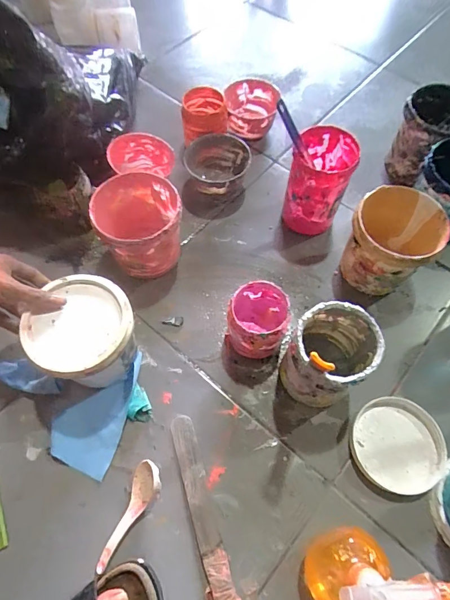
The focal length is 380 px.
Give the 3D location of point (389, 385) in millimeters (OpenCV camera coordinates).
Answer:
(239, 125, 549)

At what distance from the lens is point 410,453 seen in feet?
1.624

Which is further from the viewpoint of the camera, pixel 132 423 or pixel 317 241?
pixel 317 241

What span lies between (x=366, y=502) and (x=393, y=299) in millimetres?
302

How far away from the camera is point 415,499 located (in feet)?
1.565

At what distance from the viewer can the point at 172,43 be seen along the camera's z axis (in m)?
0.904

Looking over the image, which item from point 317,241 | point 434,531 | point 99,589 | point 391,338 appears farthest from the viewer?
point 317,241

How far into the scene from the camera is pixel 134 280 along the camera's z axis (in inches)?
24.35

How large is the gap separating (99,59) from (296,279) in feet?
1.682

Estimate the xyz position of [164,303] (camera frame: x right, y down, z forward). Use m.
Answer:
(-0.096, 0.005, 0.604)

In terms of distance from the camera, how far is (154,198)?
60.5cm

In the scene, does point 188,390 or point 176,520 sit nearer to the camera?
point 176,520

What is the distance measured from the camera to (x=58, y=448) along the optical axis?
501mm

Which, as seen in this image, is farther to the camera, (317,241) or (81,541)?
(317,241)

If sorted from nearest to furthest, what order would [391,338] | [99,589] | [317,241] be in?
[99,589]
[391,338]
[317,241]

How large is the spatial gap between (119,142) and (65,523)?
23.13 inches

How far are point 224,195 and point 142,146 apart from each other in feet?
0.565

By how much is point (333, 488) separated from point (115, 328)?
0.340 meters

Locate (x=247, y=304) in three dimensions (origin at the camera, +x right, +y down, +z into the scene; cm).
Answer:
(3.3, 0.7, 56.3)

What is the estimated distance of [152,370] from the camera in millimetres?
554

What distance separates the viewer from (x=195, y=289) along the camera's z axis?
0.615 meters

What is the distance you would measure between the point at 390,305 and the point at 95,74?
0.619m

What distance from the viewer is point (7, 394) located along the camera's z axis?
0.531 metres
